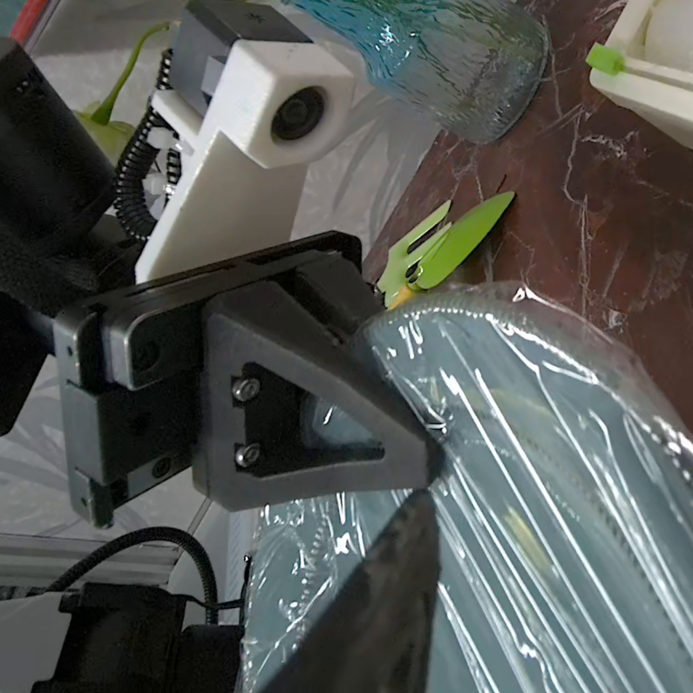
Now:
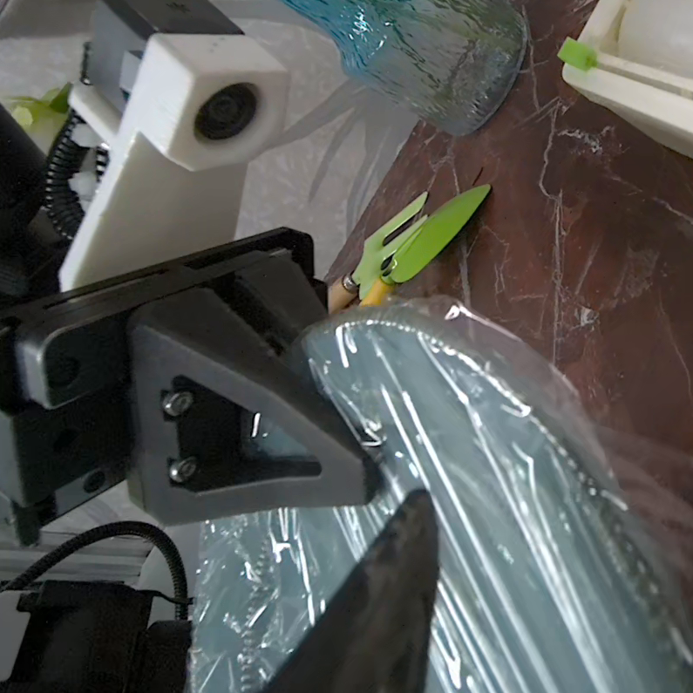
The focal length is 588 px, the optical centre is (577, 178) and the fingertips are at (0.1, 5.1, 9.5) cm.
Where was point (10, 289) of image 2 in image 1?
[83, 284]
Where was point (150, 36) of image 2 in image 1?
[233, 42]
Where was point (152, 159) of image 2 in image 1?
[231, 157]
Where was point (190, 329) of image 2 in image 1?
[261, 318]
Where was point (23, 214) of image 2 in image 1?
[90, 217]
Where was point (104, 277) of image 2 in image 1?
[175, 271]
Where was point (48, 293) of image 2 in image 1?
[123, 285]
